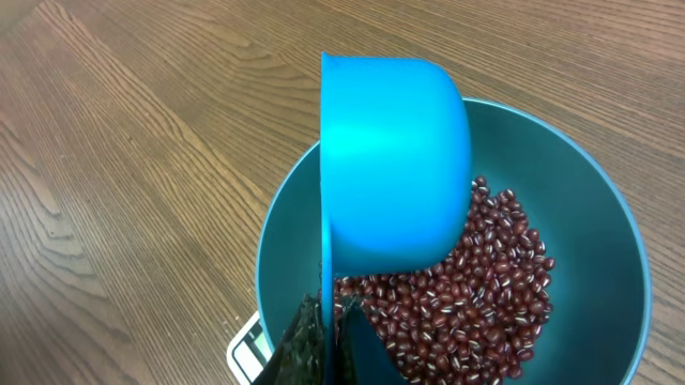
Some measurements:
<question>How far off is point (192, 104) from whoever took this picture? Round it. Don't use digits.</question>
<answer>thirty-nine centimetres</answer>
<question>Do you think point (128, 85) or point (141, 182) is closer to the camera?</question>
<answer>point (141, 182)</answer>
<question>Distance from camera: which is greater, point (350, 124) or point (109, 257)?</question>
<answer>point (109, 257)</answer>
